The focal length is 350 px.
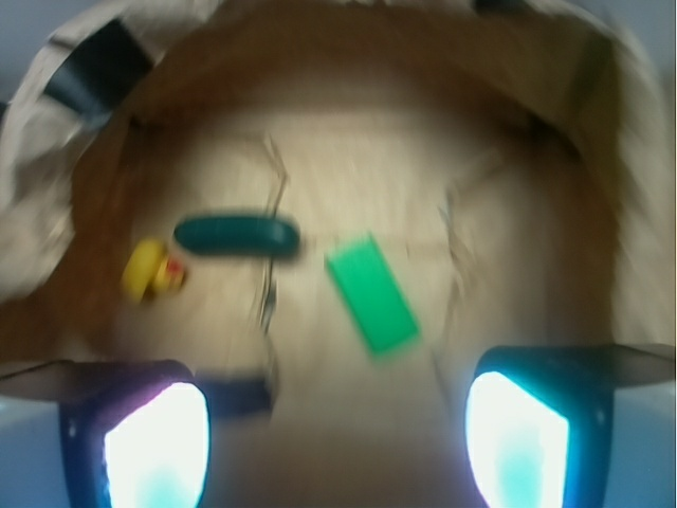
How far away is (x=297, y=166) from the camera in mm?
216

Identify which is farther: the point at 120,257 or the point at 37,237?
the point at 120,257

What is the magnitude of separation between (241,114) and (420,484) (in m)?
0.249

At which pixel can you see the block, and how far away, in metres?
(370,295), 0.198 metres

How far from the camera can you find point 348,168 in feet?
0.705

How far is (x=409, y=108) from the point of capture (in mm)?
213

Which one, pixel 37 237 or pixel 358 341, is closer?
pixel 37 237

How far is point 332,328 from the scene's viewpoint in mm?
206

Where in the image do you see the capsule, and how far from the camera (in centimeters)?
(236, 235), 19.3 centimeters

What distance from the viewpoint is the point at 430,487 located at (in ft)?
0.635

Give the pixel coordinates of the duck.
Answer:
(152, 272)

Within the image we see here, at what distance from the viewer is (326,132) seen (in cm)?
21.7

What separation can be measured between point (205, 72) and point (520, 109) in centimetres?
18.7

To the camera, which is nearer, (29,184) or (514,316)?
(29,184)

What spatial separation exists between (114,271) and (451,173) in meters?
0.214

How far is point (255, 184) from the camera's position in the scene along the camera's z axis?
8.53 inches

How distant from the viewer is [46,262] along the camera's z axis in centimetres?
12.2

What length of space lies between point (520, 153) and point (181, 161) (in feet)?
0.691

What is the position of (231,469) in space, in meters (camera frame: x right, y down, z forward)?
(-0.054, 0.125, 0.202)

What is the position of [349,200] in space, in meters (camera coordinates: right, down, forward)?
(0.017, -0.036, 0.213)
